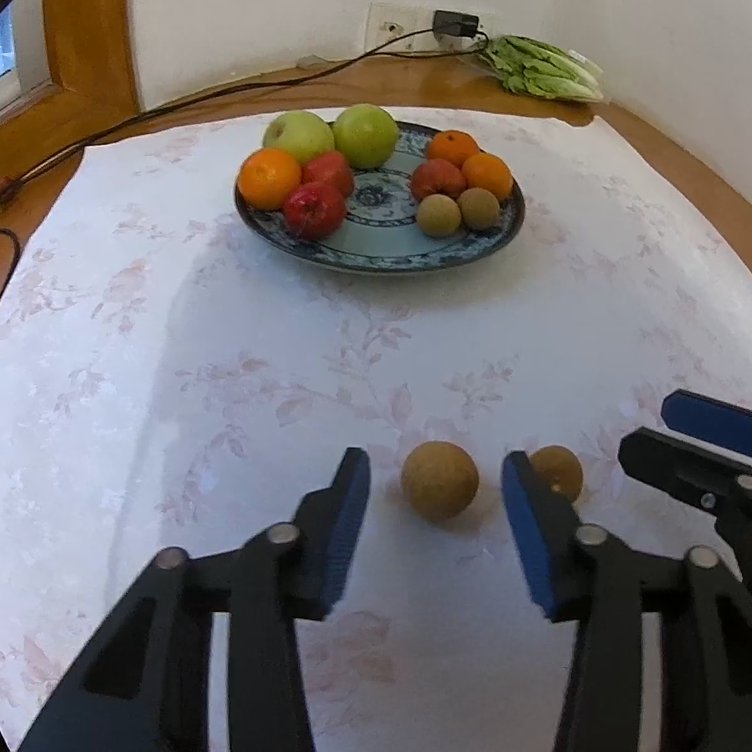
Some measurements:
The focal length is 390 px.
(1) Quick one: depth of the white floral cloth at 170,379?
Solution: 14 cm from the camera.
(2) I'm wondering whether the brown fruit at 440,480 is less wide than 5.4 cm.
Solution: yes
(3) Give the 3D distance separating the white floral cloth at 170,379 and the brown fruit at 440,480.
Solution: 12 cm
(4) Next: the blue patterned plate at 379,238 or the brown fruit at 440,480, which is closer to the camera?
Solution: I'd say the brown fruit.
